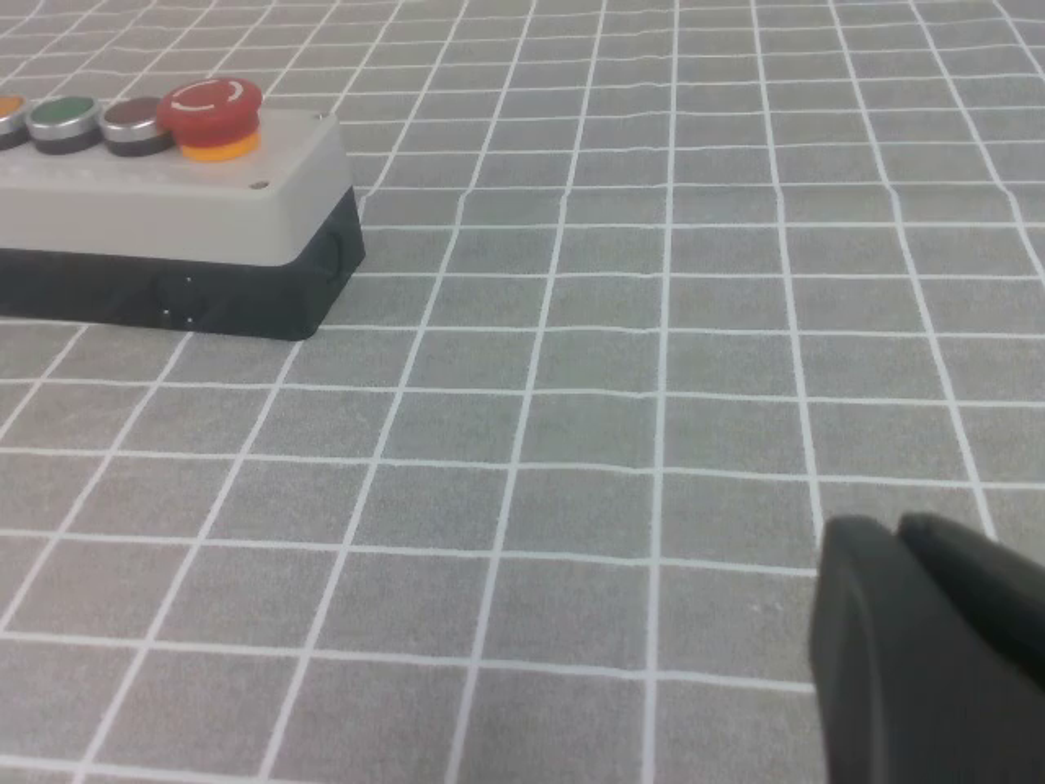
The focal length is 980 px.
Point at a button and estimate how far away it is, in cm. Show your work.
Location: (208, 115)
Endpoints: (159, 120), (258, 120)
Size in pixels = 258 − 159 = 99 px
Actual size ≈ 3.6 cm
Depth = focal length × actual size / size in pixels = 980 × 3.6 / 99 = 35.6 cm
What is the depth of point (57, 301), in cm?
41.4
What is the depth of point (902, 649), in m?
0.070
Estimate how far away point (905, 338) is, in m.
0.364
